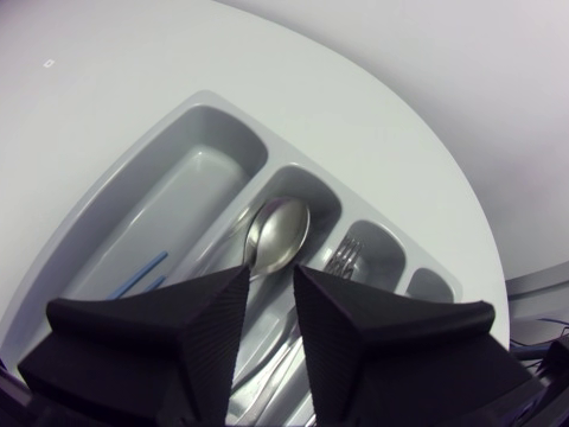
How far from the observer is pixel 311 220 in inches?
8.43

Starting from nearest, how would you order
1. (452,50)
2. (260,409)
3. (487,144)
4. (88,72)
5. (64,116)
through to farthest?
(260,409), (64,116), (88,72), (452,50), (487,144)

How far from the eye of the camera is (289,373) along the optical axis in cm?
19.1

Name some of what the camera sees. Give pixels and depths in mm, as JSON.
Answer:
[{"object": "thin stick", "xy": [138, 275], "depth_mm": 187}, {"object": "fork", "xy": [345, 252], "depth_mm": 214}, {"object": "spoon", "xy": [276, 231], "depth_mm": 201}]

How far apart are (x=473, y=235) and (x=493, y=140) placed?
0.193 metres

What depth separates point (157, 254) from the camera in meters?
0.199

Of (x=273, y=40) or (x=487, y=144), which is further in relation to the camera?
(x=487, y=144)

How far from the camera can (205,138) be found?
224 millimetres

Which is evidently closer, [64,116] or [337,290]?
[337,290]

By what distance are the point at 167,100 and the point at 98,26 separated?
23.6 cm

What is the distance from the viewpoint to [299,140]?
0.274 metres

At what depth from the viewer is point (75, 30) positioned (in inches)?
10.10

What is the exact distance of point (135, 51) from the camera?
0.266 meters

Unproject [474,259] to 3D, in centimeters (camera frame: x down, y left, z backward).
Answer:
(6.3, -25.2, -28.9)

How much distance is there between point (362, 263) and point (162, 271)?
0.547 ft

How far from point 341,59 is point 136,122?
30.2 centimetres

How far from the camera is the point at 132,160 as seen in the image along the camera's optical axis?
0.165 meters

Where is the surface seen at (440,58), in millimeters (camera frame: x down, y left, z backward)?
(-222, -231, -298)
